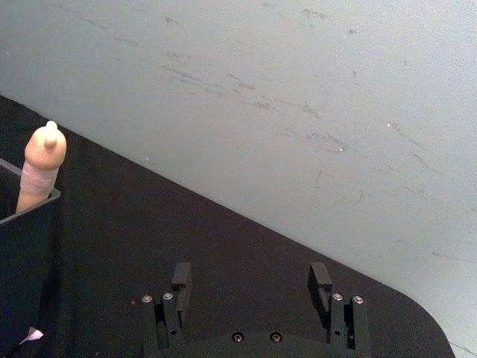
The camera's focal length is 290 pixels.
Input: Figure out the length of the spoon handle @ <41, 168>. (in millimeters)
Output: 46 millimetres
